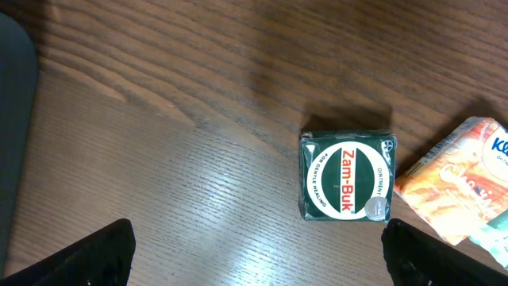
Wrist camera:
Along the gripper's pointing direction, the dark green square Zam-Buk box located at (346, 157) lies ahead of the fingertips by eighty millimetres.
The lateral correction needed for the dark green square Zam-Buk box is to the right.
In this image, the depth of the orange packet is roughly one hundred sixty-seven millimetres.
Lining my fingers up with the orange packet takes a sideways move of one hundred twenty-nine millimetres to the right.
